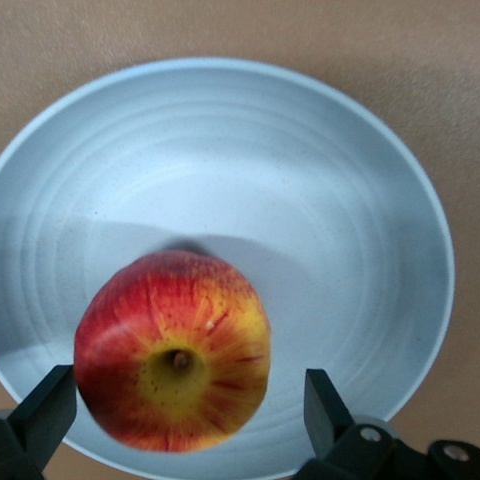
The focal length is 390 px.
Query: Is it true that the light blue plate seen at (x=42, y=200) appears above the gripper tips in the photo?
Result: yes
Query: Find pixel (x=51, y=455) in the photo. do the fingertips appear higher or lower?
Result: higher
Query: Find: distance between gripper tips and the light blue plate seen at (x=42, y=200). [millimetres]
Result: around 101 mm
